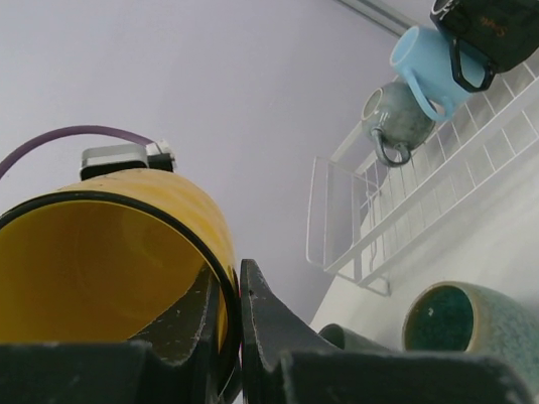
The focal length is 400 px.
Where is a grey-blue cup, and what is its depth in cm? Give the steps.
Pixel: (396, 123)
Opposite edges: (372, 93), (412, 149)
Span in the image = sqrt((412 - 372)**2 + (149 - 93)**2) = 69 px
True span ~ 10.3 cm
Depth = focal length * true span / span in the image = 400 * 10.3 / 69 = 59.7 cm
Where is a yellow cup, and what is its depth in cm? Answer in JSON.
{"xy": [85, 262], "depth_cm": 16.8}
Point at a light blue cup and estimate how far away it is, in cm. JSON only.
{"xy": [420, 58], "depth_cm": 51.0}
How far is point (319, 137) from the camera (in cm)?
78.1
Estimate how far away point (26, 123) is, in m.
0.710
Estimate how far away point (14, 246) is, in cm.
13.2
